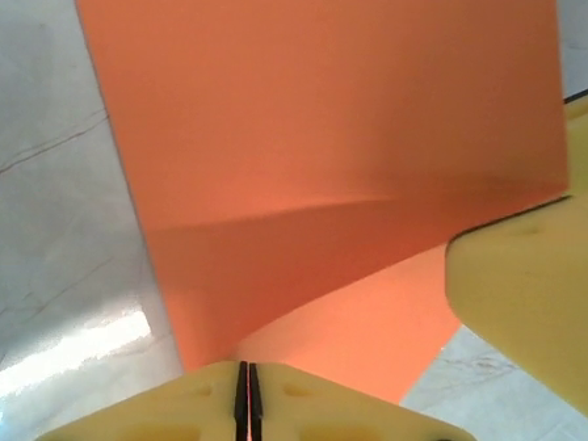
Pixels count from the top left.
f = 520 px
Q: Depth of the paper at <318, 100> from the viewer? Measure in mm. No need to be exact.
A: 119 millimetres
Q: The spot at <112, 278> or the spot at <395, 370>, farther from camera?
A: The spot at <395, 370>
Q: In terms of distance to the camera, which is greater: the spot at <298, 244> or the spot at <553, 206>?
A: The spot at <298, 244>
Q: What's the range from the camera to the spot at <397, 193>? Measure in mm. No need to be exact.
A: 129 millimetres
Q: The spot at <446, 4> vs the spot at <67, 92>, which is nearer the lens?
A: The spot at <67, 92>
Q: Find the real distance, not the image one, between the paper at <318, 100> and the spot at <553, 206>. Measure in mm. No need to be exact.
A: 53 millimetres
